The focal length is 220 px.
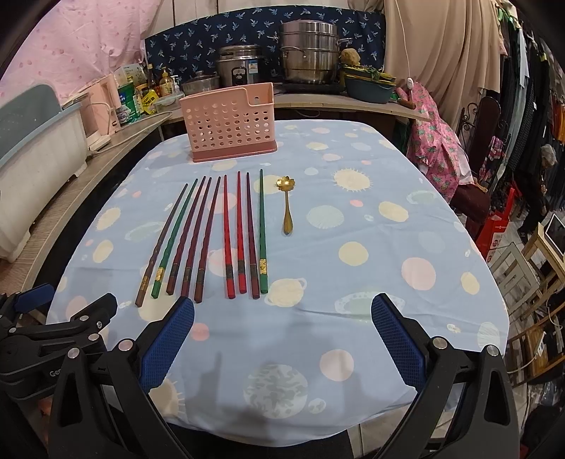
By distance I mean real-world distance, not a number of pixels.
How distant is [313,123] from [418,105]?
2.323ft

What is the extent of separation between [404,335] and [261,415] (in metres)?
0.137

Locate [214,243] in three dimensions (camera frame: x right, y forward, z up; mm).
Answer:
(-87, 266, -8)

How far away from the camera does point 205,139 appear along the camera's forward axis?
0.400 metres

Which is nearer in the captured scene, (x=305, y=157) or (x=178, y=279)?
(x=178, y=279)

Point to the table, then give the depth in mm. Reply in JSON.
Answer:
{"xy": [406, 268], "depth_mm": 225}

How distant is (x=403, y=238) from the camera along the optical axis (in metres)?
0.256

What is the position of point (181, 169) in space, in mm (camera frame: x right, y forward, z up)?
(-218, 413, 144)

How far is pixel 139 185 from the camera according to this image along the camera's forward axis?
0.388 metres

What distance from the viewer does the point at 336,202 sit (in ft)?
1.020

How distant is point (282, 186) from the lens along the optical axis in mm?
340

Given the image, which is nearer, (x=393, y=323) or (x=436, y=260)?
(x=393, y=323)

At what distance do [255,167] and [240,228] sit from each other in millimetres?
166

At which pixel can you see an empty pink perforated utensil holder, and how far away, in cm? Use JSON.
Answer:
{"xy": [230, 121], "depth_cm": 37.7}

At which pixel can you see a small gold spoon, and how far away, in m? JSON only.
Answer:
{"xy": [286, 203], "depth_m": 0.313}

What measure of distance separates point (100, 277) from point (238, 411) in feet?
0.852

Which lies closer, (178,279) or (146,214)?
(178,279)

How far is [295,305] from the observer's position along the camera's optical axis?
0.674 ft

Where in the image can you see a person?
[540, 187]

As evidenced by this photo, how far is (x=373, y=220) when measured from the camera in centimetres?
28.0

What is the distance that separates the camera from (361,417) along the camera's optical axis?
0.125m
